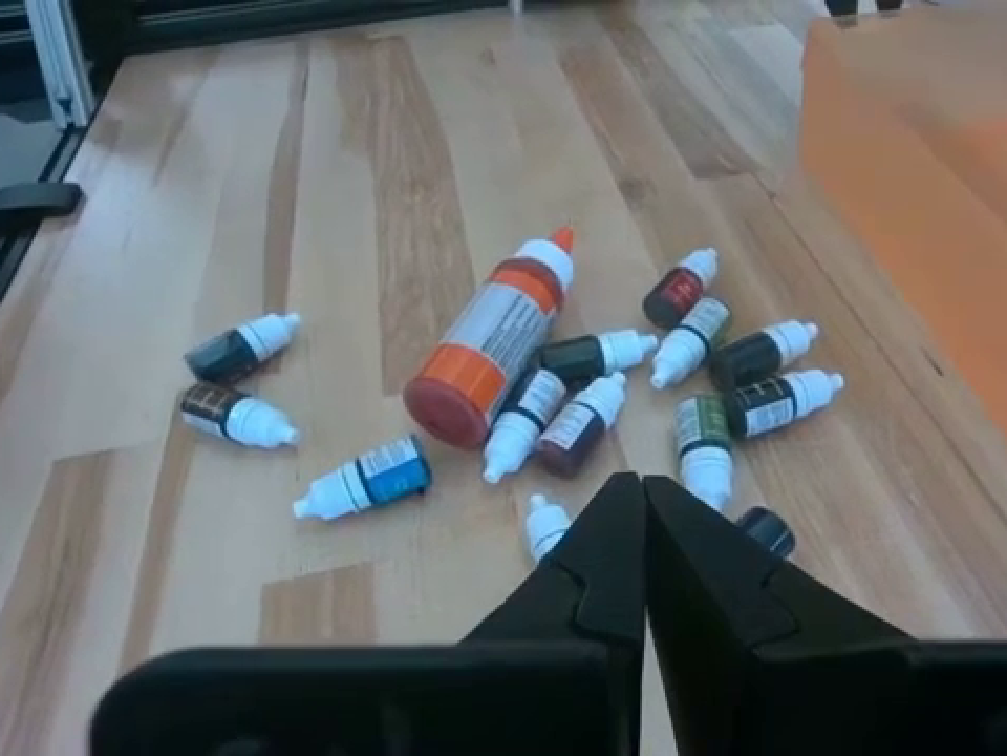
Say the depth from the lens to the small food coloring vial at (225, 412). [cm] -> 26.0 centimeters
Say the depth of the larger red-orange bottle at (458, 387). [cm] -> 24.5 centimeters
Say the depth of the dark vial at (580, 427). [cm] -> 24.9 centimeters
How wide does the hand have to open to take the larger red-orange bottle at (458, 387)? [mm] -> 32 millimeters
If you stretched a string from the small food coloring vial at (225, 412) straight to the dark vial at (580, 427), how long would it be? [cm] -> 13.6 centimeters
